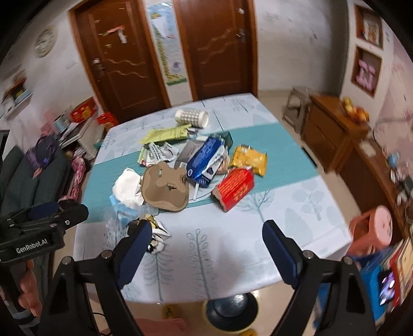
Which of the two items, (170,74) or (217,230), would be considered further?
(170,74)

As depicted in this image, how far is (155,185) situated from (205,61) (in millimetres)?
1989

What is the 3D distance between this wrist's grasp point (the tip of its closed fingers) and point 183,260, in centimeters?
16.9

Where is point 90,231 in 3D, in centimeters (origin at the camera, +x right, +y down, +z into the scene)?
(-29.8, 13.5, 30.4)

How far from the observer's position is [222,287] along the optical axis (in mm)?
214

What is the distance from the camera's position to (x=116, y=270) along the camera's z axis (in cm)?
6.1

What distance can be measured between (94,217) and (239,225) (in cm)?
35.6

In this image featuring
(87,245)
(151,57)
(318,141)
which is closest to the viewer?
(87,245)

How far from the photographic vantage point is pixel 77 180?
121.2 centimetres

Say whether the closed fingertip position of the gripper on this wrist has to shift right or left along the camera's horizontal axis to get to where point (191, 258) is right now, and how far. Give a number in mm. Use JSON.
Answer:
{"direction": "left", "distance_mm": 29}

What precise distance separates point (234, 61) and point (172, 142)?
1.92m

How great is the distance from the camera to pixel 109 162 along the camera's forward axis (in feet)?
1.48

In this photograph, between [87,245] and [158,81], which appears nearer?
[87,245]

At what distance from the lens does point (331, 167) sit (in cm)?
100.8

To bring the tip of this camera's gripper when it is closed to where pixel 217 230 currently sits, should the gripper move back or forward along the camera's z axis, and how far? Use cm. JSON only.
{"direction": "forward", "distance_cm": 15.0}

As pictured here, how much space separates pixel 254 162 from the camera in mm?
346

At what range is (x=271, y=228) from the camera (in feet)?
0.32

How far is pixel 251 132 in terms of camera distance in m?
0.43

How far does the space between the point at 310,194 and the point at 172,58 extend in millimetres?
1858

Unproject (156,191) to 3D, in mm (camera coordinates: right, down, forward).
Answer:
(-92, 25, 277)

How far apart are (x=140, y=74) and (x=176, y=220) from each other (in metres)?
2.04

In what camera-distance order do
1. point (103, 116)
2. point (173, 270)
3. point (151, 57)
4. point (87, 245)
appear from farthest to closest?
1. point (103, 116)
2. point (151, 57)
3. point (87, 245)
4. point (173, 270)

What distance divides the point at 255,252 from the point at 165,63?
192.0cm

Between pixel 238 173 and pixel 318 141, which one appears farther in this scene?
pixel 318 141

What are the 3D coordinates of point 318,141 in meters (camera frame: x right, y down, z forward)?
(0.946, -0.309, 1.082)

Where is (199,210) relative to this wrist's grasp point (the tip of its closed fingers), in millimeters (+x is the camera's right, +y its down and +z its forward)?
(-17, 27, 180)

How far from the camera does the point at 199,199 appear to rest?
325 millimetres
